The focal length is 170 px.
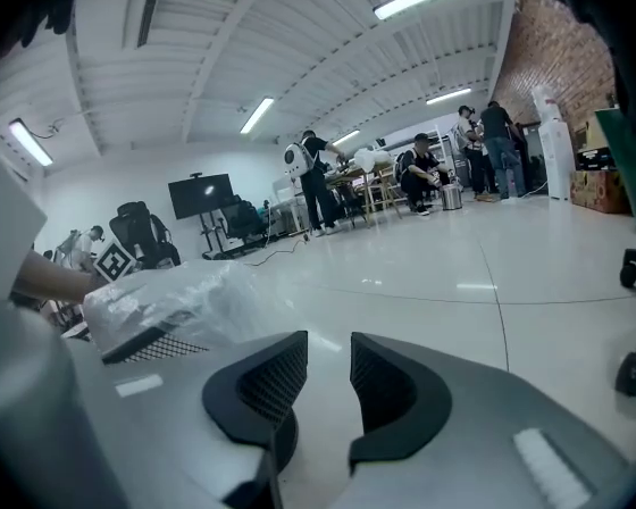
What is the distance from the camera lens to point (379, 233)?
151.9cm

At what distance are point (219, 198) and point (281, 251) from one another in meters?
2.193

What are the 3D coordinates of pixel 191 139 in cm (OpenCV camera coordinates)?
(-289.8, -257.8, 295.0)

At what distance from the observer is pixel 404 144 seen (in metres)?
4.232

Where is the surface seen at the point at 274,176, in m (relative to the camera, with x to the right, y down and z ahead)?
(-1.238, -2.167, 4.487)

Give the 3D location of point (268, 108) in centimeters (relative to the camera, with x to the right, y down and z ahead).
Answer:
(-112.3, -317.7, 300.7)

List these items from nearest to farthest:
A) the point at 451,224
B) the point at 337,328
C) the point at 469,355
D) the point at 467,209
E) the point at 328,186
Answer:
the point at 469,355 → the point at 337,328 → the point at 451,224 → the point at 467,209 → the point at 328,186

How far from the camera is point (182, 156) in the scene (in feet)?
9.425

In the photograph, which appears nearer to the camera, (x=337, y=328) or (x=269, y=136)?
(x=337, y=328)

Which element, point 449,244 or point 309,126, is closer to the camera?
point 449,244

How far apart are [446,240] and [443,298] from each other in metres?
0.609

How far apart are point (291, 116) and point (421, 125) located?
12.985 ft

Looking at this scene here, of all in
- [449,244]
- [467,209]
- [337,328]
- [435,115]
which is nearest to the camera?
[337,328]

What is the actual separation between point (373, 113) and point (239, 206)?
459.2cm

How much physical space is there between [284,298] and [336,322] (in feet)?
1.066

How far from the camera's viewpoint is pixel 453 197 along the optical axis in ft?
5.385

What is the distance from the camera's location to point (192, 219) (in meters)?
3.072

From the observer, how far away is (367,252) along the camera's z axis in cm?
104.9

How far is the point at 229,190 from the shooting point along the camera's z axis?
3291 millimetres

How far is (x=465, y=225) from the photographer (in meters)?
0.987

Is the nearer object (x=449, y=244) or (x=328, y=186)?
(x=449, y=244)

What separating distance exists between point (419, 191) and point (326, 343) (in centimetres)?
227.3

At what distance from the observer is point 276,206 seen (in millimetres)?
3681
